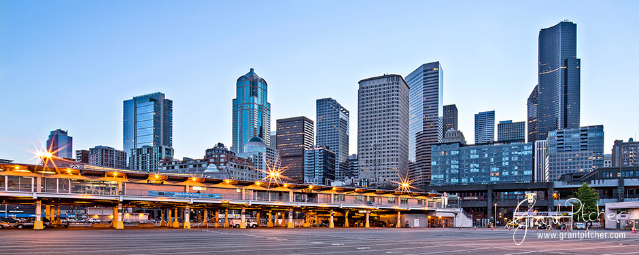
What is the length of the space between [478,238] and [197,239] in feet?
88.1

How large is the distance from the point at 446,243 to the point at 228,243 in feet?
54.8

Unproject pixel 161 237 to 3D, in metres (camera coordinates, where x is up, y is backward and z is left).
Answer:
(-9.21, -41.19, 13.17)

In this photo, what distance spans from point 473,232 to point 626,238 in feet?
63.5

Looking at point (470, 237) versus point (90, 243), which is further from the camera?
point (470, 237)

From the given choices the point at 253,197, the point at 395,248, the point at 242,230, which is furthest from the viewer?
the point at 253,197

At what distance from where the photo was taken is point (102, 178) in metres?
64.6

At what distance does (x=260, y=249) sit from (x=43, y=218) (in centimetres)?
5606

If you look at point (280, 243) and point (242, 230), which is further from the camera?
point (242, 230)

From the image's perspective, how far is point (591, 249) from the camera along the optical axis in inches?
1324

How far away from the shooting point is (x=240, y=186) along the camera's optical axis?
7625cm

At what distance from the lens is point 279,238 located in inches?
1672

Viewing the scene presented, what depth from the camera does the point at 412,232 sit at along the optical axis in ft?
214

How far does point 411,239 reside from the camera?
43531 mm

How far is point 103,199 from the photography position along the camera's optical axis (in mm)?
64062

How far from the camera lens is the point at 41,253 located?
25.5 meters

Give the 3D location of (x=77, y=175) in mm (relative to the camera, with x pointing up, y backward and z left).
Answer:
(-6113, -63031, 30825)

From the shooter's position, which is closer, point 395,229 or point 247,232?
point 247,232

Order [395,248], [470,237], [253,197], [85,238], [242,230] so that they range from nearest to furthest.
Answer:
1. [395,248]
2. [85,238]
3. [470,237]
4. [242,230]
5. [253,197]

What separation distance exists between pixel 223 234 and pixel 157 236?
824 centimetres

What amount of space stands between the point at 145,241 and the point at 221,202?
121 feet

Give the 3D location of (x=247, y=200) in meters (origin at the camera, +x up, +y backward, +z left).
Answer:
(-11.12, -75.19, 11.02)

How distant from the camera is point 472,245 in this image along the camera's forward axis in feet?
119
